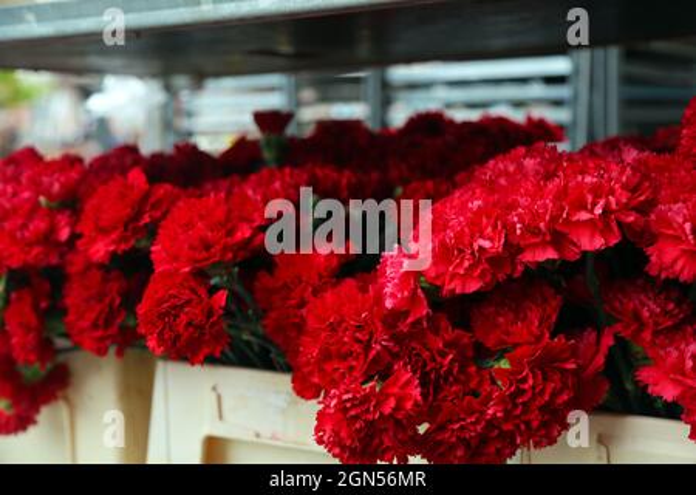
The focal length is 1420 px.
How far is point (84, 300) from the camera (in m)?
1.116
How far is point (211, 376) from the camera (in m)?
1.110
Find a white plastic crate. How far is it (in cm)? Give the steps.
Position in the image: (229, 418)
Opposite edges: (153, 407), (313, 429)
Span in pixels = sqrt((313 - 153)**2 + (429 - 407)**2) = 162 px
Physical span ~ 12.5 cm
Depth = focal length * physical span / span in pixels = 1420 * 12.5 / 162 = 109.6 cm
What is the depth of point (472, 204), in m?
0.894
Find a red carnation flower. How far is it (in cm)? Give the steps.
Position in the image: (339, 339)
Opposite edges: (310, 398), (367, 285)
Span in pixels = sqrt((367 - 310)**2 + (398 - 285)**2) = 127 px
Physical span ~ 8.1 cm
Depth = focal length * physical span / span in pixels = 1420 * 8.1 / 127 = 90.6 cm
